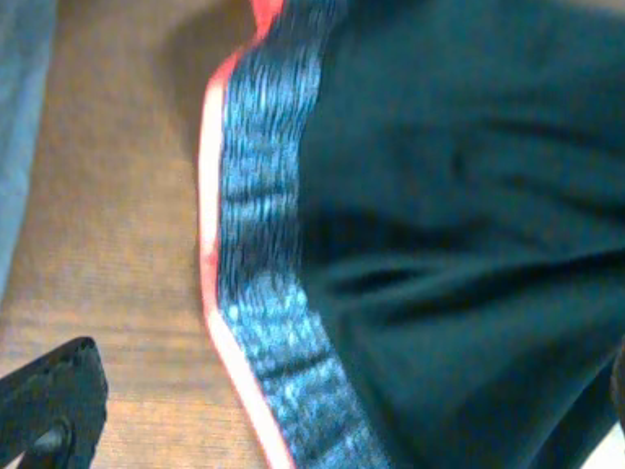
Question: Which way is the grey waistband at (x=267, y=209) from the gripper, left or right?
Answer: left

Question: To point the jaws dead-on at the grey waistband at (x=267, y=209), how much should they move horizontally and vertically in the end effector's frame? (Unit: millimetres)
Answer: 44 left; 49 down

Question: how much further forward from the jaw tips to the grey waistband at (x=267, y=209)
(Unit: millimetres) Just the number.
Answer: 143

